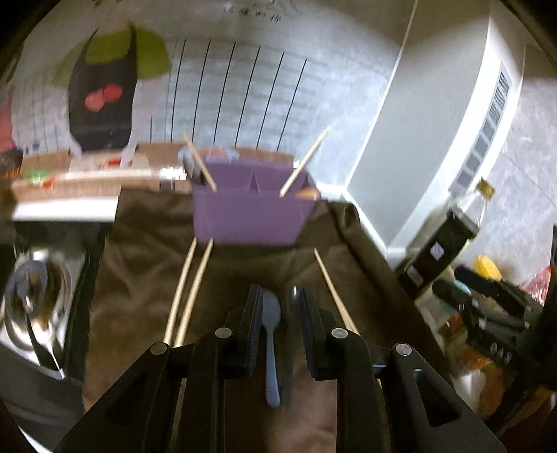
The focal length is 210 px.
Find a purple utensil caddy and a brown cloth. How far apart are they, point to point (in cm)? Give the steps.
Purple utensil caddy: pixel (246, 211), depth ≈ 30.2 cm
Brown cloth: pixel (148, 244), depth ≈ 27.8 cm
Difference in the image plane ≈ 15.7 cm
Depth difference = 30.2 - 27.8 = 2.4 cm
Straight-line distance = √(difference in the image plane² + depth difference²) = √(15.7² + 2.4²) = 15.9 cm
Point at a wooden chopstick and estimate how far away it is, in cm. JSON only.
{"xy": [205, 172], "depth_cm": 29.9}
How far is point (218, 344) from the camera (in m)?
0.07
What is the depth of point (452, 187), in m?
0.28
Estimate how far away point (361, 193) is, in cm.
44.1
